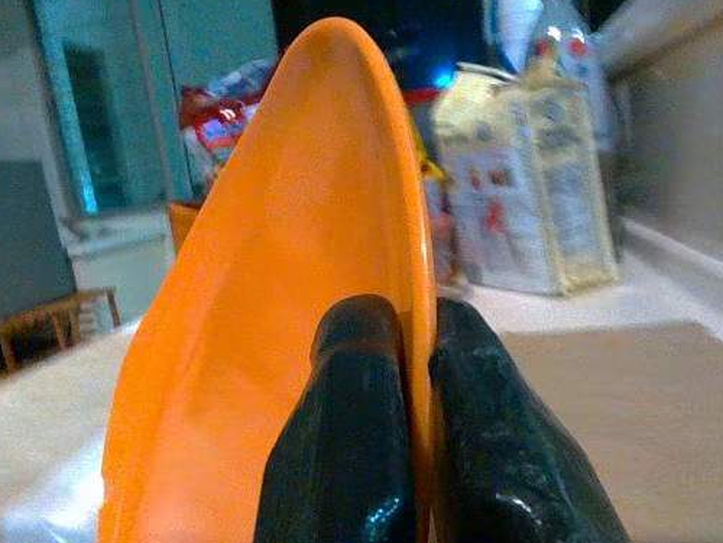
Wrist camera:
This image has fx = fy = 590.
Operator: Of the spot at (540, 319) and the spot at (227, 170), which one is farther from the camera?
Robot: I think the spot at (540, 319).
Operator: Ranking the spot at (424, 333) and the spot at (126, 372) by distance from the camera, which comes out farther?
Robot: The spot at (126, 372) lies farther out.
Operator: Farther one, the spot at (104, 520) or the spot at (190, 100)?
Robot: the spot at (190, 100)
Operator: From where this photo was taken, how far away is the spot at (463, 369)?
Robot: Its depth is about 7.0 cm.
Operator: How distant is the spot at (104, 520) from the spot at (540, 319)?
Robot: About 34.5 cm apart.
